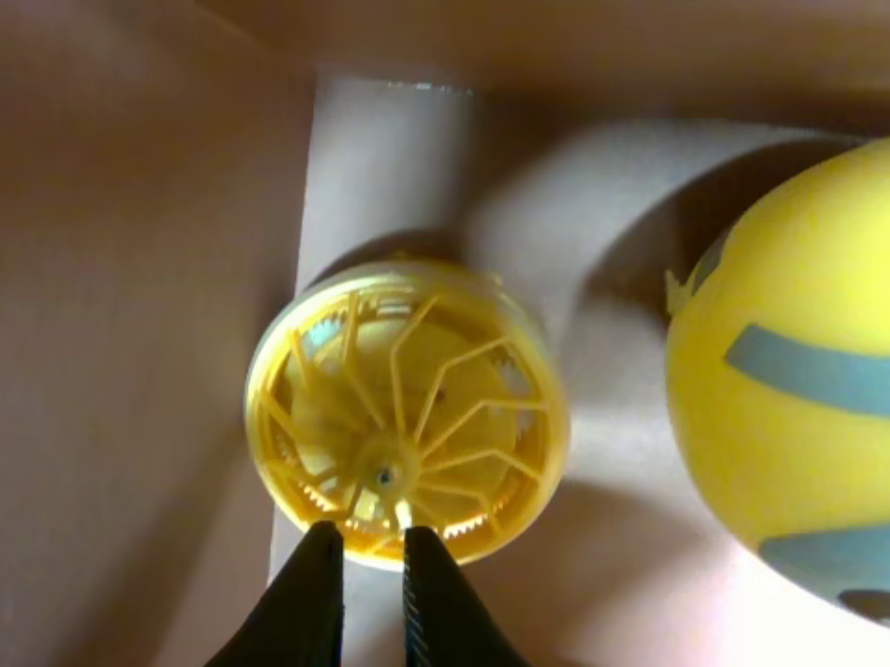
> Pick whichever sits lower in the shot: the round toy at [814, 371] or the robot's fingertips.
the robot's fingertips
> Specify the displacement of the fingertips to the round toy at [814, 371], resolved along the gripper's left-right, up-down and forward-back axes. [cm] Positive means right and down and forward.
5.1, -3.9, -1.1
